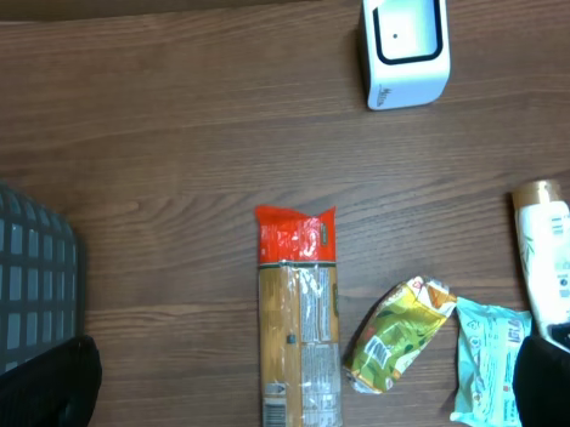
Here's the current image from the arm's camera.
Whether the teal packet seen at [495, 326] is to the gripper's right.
Yes
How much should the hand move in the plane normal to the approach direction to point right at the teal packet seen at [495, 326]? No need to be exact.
20 centimetres right and 21 centimetres down
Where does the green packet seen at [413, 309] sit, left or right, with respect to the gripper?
Right
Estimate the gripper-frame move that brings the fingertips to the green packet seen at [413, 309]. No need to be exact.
12 centimetres right, 19 centimetres down and 25 centimetres forward
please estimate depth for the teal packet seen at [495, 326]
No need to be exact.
41 centimetres
